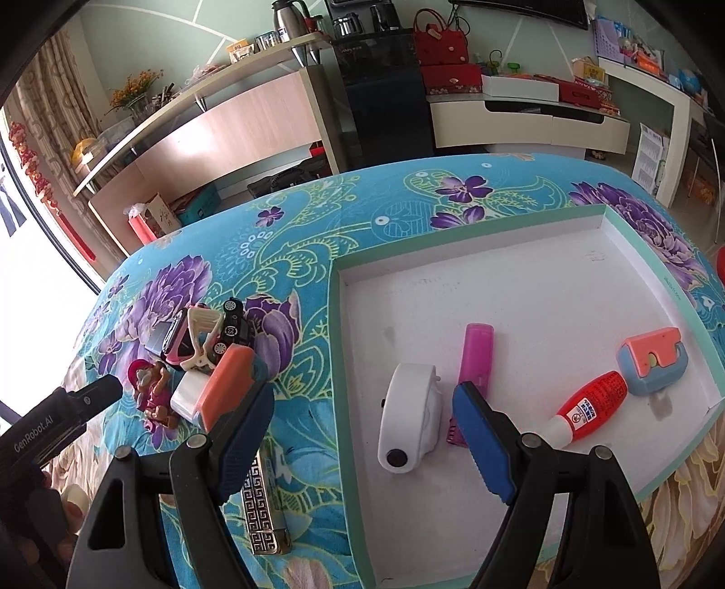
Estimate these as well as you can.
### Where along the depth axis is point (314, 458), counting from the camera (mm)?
156 mm or so.

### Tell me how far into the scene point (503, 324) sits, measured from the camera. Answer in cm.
About 17.8 cm from the camera.

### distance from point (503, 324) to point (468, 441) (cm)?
About 11.2 cm apart.

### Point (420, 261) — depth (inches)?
It's about 8.9 in away.

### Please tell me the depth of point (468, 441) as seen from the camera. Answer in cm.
Roughly 9.2 cm from the viewpoint.

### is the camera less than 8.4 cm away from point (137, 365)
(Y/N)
N.

